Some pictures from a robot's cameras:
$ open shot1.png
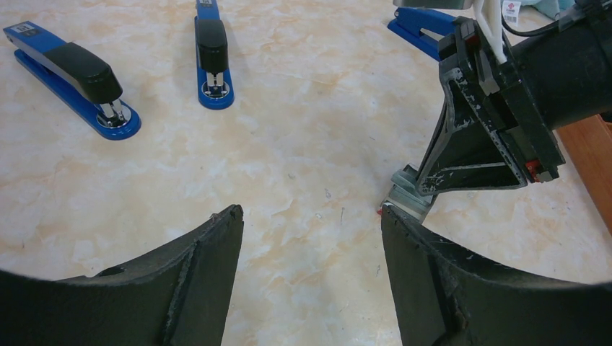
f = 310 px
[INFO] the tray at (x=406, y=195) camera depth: 29.8 centimeters.
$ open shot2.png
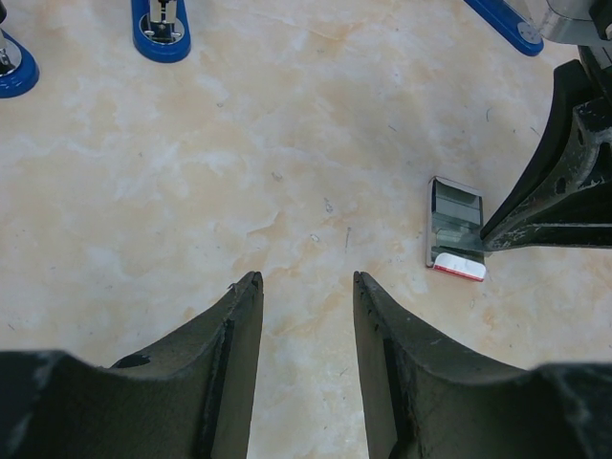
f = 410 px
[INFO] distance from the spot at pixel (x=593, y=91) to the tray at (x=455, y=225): 12.0 centimeters.
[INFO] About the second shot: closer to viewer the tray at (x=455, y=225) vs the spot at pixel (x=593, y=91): The spot at pixel (x=593, y=91).
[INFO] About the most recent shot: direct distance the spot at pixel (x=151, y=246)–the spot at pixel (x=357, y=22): 25.7 centimeters.
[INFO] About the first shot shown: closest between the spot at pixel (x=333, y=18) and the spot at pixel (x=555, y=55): The spot at pixel (x=555, y=55).
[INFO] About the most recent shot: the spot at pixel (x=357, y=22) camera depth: 34.9 centimeters.
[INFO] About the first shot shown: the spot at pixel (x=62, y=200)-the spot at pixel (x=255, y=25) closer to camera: The spot at pixel (x=62, y=200).
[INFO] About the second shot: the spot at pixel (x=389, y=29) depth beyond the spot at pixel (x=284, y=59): 5.1 centimeters.
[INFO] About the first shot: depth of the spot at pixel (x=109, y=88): 25.1 centimeters.
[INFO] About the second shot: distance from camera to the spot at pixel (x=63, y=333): 19.7 centimeters.
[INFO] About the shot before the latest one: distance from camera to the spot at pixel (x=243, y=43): 39.0 centimeters.
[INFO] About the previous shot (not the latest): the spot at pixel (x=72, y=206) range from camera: 24.6 centimeters.
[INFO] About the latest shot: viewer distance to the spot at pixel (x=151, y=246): 22.6 centimeters.
